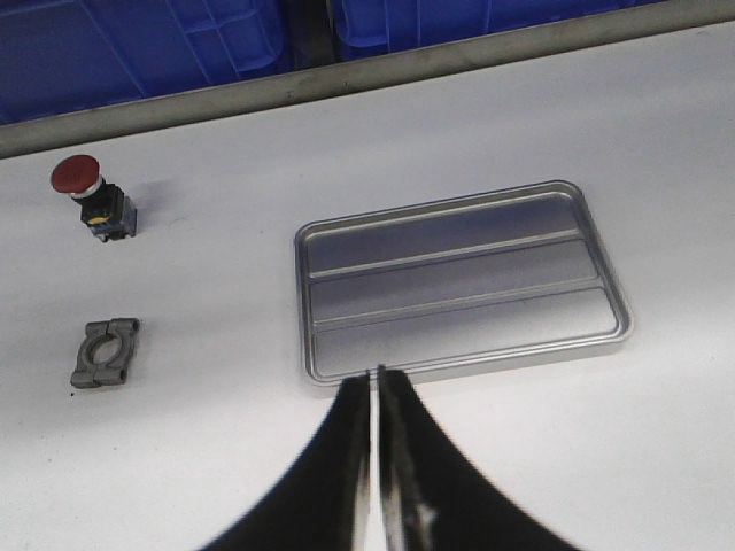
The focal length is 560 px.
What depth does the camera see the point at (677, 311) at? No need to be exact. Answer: Roughly 40 cm.
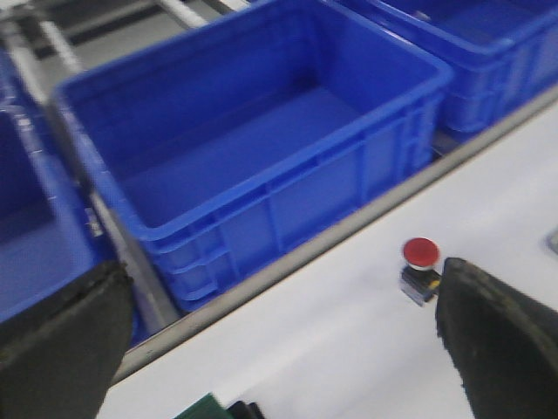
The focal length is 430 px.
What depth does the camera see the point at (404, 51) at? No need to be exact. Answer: Roughly 56 cm.
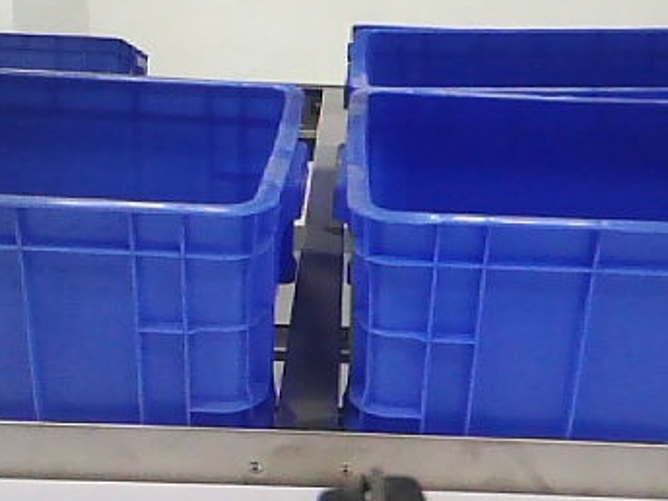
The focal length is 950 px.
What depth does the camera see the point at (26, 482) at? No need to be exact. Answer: Roughly 58 cm.
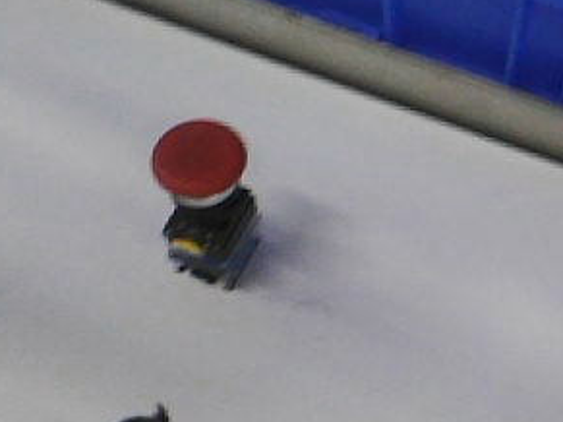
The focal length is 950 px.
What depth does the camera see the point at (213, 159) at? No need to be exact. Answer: Roughly 38 cm.
